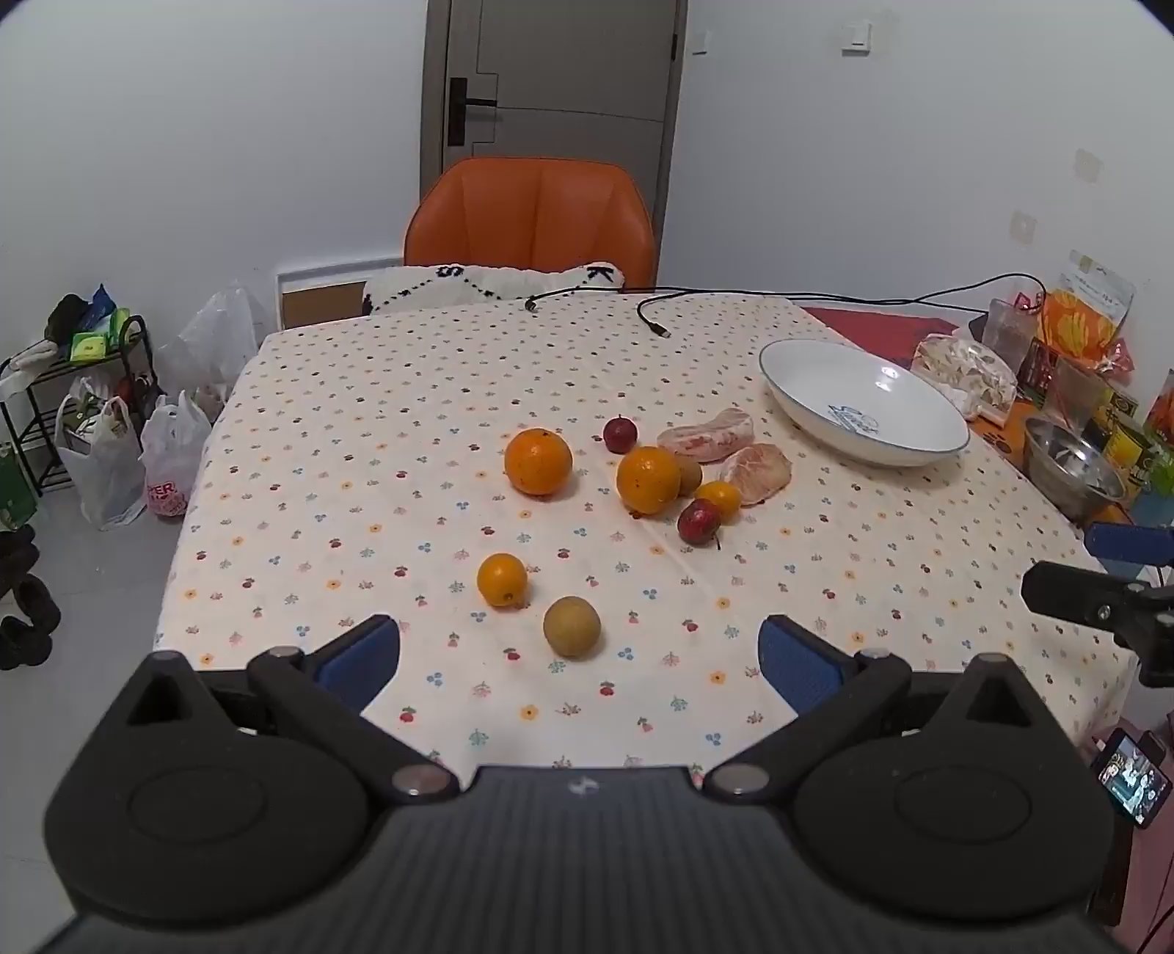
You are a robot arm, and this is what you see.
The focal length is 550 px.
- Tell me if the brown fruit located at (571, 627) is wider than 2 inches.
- No.
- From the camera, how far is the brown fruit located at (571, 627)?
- Approximately 23.7 centimeters.
